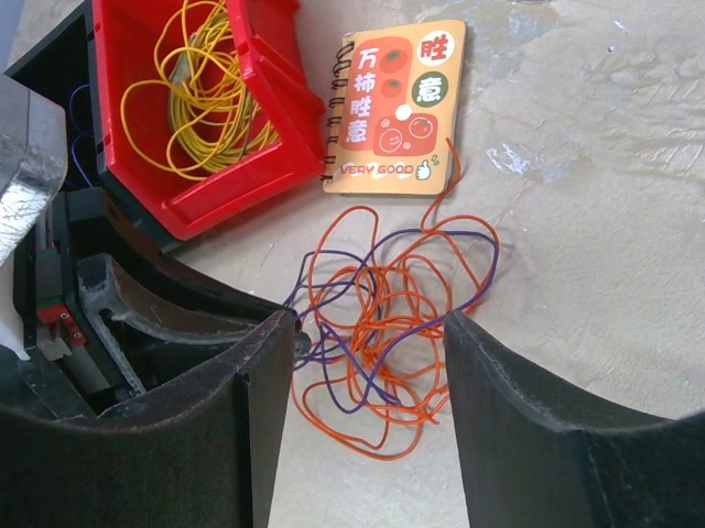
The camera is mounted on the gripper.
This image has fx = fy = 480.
The actual distance between pixel (574, 178) and pixel (242, 469) is close to 21 cm.
In this image, the depth of pixel (73, 77) is roughly 39 cm.
Looking through the camera, pixel (316, 384) is about 30 cm away.
Relative to the camera, pixel (574, 178) sits at a depth of 24 cm.
Of pixel (242, 469) and pixel (269, 174), the more remote from the camera is pixel (269, 174).
The depth of pixel (467, 21) is 28 cm.
Relative to the camera, pixel (207, 457) sits at a depth of 7 cm.
In the real scene, pixel (269, 174) and pixel (467, 21) are separated by 15 cm, point to point.
